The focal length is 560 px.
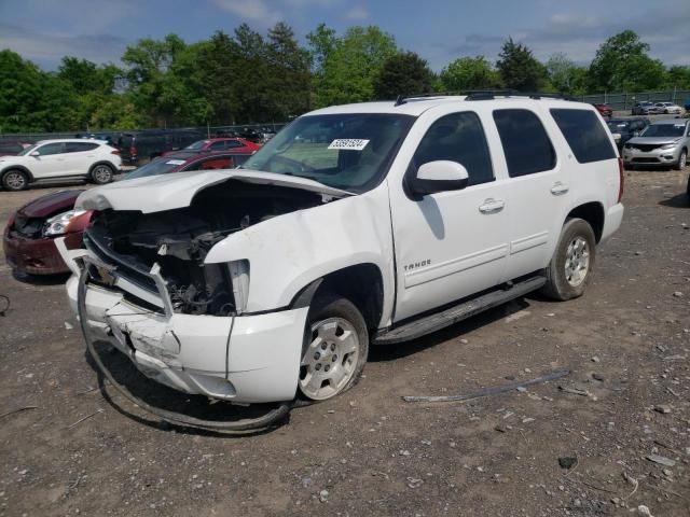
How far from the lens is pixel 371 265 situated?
3631mm

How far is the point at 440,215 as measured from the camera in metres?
4.00

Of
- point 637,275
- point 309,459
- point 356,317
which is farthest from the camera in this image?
point 637,275

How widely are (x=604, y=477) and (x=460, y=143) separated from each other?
98.7 inches

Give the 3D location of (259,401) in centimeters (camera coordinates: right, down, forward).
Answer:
(-49, 82, 320)

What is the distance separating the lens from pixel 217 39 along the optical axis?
68750 millimetres

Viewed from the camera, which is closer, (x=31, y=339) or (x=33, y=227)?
(x=31, y=339)

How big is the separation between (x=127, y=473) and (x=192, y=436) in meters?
0.44

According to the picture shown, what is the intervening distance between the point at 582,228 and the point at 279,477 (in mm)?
4023

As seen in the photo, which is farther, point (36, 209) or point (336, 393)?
point (36, 209)

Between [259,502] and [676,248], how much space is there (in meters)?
7.34

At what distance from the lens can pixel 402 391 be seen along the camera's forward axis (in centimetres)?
386

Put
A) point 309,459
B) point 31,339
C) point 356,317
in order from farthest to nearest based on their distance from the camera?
point 31,339, point 356,317, point 309,459

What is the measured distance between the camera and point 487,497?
9.05 feet

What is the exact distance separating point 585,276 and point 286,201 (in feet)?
12.0

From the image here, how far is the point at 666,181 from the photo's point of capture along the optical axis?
1552 centimetres

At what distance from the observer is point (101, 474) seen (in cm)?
304

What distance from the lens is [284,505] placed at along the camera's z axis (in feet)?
9.02

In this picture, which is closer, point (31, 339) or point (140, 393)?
point (140, 393)

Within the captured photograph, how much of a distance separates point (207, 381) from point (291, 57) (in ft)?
237

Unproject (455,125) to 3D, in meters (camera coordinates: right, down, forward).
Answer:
(0.85, -1.03, 4.30)

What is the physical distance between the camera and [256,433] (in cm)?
338

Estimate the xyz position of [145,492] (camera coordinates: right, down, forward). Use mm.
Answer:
(-1027, 1205, 2869)
